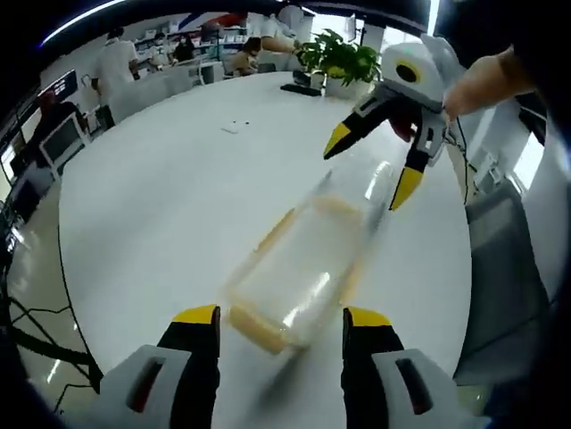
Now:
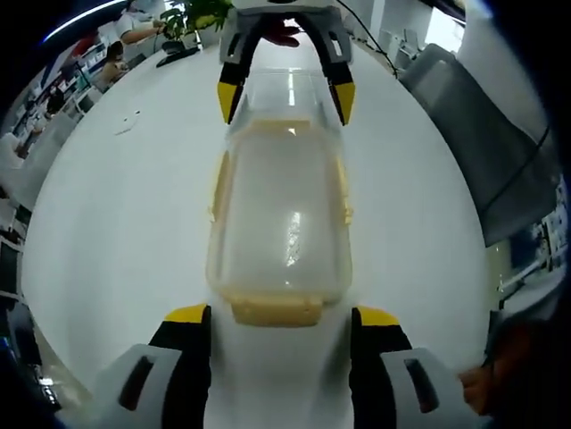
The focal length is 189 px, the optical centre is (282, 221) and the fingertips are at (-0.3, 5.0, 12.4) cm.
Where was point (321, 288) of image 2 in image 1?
[297, 331]
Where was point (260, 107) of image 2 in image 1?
[341, 186]
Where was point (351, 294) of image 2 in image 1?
[316, 348]
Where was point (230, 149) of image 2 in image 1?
[297, 208]
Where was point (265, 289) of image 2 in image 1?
[260, 312]
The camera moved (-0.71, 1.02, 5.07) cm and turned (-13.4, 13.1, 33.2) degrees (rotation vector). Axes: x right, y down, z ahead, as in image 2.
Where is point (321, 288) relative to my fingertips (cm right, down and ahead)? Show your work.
Same point in image 1: (297, 331)
Lens distortion: too large to triangulate
Depth by eye ≈ 13.7 cm
Right of the camera ≈ 3.0 cm
Down from the camera ≈ 5.1 cm
From the fingertips = (right, down, depth) − fingertips = (3.0, 5.1, 13.7) − (-0.3, 5.0, 12.4) = (3.3, 0.1, 1.3) cm
Is that point where the fingertips would close? maybe
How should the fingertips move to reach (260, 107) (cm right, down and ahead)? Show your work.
Same point in image 1: (341, 186)
Lens distortion: too large to triangulate
Depth by eye ≈ 22.3 cm
Right of the camera ≈ -2.9 cm
Down from the camera ≈ -15.6 cm
From the fingertips = (right, down, depth) − fingertips = (-2.9, -15.6, 22.3) − (-0.3, 5.0, 12.4) = (-2.6, -20.6, 9.9) cm
Is that point where the fingertips would close? no
